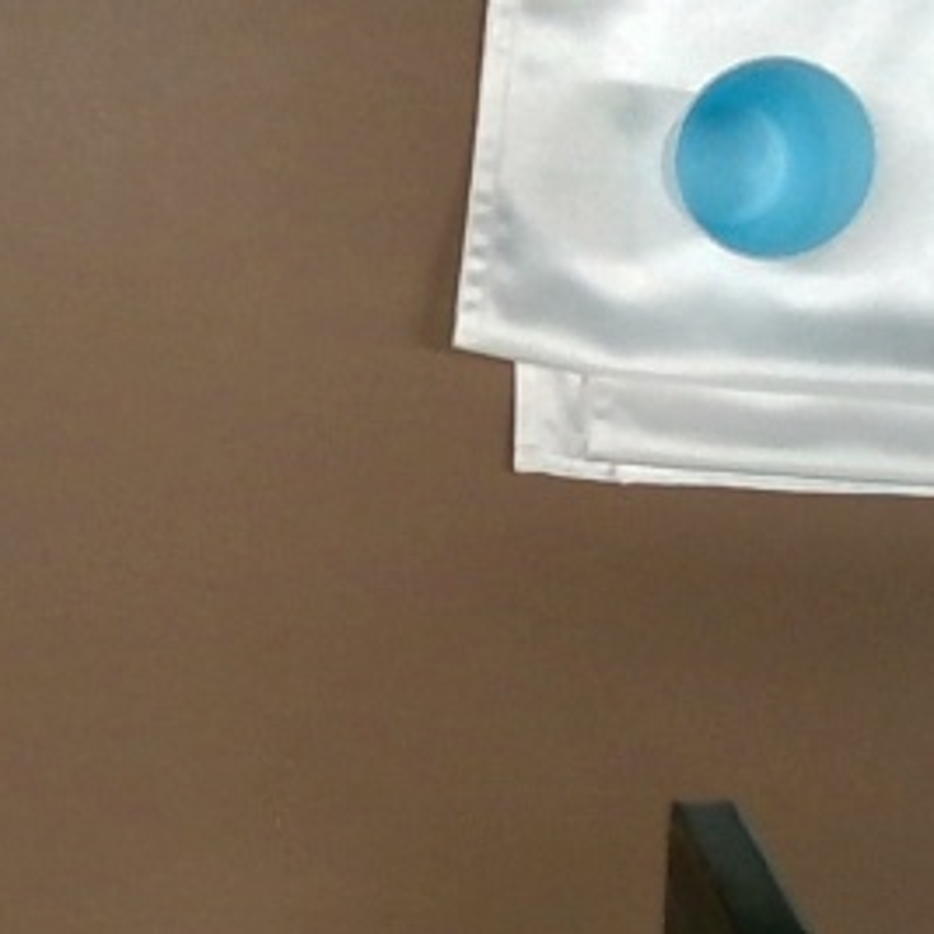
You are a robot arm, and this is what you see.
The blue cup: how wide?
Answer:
7.8 cm
